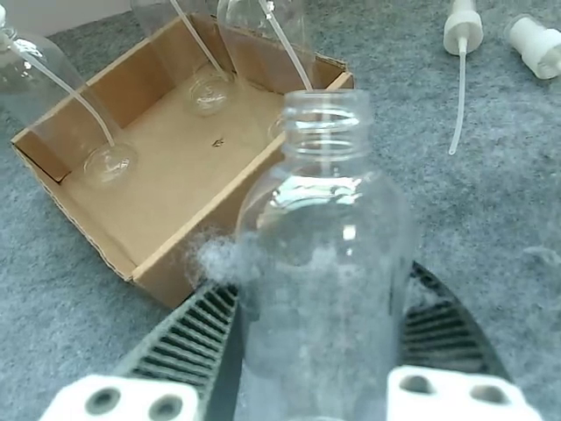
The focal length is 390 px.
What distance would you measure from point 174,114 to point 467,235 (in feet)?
0.69

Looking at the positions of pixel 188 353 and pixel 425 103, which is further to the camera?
pixel 425 103

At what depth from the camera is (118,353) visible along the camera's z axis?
197 millimetres

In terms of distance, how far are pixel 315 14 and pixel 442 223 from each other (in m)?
0.21

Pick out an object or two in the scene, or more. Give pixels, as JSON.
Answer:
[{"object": "clear bottle", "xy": [321, 238]}]

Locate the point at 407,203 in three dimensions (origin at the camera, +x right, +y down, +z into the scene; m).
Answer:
(0.066, -0.004, 0.206)

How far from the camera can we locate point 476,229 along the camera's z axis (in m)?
0.19

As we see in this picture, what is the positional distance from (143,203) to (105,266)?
43 millimetres

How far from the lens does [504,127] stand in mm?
219

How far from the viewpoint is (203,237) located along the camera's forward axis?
0.611 ft

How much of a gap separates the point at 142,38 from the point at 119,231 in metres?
0.22

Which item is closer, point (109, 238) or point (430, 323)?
point (430, 323)

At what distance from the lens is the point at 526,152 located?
0.679 ft

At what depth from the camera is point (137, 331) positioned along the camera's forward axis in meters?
0.20

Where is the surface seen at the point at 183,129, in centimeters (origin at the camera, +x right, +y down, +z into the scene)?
(-6.8, -5.6, 27.7)

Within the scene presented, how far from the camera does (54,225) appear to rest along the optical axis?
257 millimetres

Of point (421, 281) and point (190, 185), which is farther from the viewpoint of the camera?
point (190, 185)

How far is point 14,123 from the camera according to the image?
335 mm
